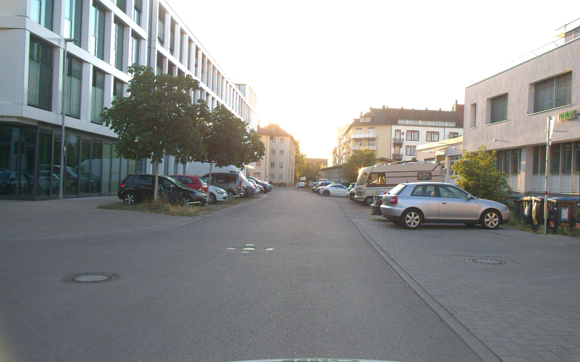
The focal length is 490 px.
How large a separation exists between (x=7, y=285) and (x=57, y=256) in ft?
7.73

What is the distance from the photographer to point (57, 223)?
14.6 meters

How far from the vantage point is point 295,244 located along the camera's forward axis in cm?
1131

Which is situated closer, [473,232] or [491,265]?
[491,265]

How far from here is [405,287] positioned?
23.0ft

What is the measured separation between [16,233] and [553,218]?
15.1m

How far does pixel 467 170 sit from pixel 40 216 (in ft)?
55.6

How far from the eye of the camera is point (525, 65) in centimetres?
2894

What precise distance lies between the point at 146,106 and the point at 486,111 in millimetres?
24252

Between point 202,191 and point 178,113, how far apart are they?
3.90 meters

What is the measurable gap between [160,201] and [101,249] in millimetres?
10560

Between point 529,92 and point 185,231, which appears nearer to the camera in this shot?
point 185,231

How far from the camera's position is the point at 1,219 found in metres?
14.7

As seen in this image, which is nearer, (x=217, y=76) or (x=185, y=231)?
(x=185, y=231)

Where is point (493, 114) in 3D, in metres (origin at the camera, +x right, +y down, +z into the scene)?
(13.68, -4.21, 33.57)

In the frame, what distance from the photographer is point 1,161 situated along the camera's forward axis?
56027 millimetres

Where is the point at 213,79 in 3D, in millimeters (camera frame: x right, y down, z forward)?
(-9522, -10983, 57143)

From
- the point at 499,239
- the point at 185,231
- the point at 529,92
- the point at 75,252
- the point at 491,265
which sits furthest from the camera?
the point at 529,92

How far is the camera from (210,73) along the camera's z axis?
54.5m

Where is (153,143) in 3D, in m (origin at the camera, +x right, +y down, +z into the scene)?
(-5.71, -1.34, 19.74)

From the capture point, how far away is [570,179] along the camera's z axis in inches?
1019

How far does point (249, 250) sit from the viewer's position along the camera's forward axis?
33.7 ft

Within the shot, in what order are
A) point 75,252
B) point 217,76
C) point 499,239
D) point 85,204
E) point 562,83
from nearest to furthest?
point 75,252 < point 499,239 < point 85,204 < point 562,83 < point 217,76
